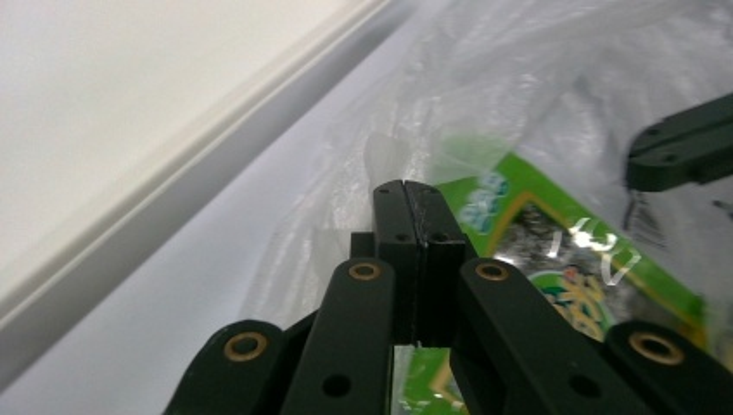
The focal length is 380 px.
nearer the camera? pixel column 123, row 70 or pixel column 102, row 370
Pixel column 102, row 370.
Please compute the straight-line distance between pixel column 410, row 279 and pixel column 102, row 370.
3.8 in.
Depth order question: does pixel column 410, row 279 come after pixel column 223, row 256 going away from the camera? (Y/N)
N.
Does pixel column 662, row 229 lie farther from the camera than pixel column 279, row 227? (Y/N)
Y.
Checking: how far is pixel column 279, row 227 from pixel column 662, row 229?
7.3 in.
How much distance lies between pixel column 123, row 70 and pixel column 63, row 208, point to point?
2.3 in.
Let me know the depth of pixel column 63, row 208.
4.8 in.
